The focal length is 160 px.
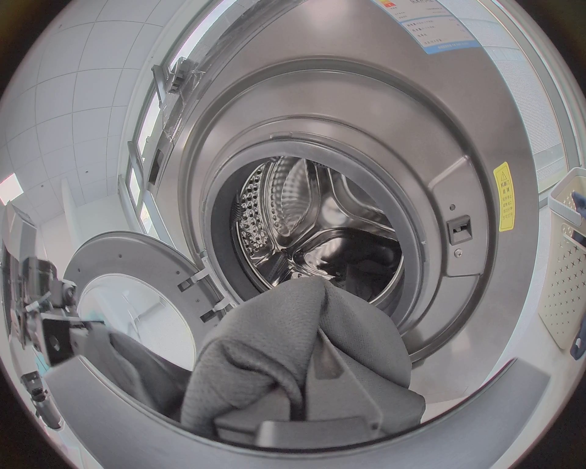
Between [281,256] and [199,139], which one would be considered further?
[281,256]

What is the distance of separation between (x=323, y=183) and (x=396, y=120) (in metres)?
0.33

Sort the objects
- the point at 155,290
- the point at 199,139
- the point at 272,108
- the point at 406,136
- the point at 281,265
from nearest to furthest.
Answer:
1. the point at 406,136
2. the point at 272,108
3. the point at 199,139
4. the point at 155,290
5. the point at 281,265

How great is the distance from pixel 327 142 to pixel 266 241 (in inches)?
18.27

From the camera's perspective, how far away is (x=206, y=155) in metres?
0.19

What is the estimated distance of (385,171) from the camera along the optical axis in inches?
4.32

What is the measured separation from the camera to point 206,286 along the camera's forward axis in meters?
0.29

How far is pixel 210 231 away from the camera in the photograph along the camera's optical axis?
0.24m

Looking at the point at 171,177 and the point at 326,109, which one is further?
the point at 171,177

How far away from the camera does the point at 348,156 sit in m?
0.12

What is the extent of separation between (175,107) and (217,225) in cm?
20.3

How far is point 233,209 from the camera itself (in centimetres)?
26.9

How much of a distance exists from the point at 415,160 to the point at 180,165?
0.31 metres

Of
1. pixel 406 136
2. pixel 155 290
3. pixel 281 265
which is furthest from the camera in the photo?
pixel 281 265

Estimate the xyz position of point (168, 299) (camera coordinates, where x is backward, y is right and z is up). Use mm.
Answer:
(-247, -243, -128)

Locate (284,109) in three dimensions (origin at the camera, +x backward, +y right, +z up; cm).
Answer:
(-12.6, -0.9, 11.9)

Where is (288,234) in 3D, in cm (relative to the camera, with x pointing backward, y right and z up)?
(-54.9, -1.7, 0.0)

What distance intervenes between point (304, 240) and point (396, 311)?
386 mm

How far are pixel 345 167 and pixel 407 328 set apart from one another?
199 millimetres

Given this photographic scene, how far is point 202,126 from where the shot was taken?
168mm

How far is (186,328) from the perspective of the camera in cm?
25.5

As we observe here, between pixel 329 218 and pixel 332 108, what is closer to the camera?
pixel 332 108

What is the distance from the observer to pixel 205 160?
0.20m
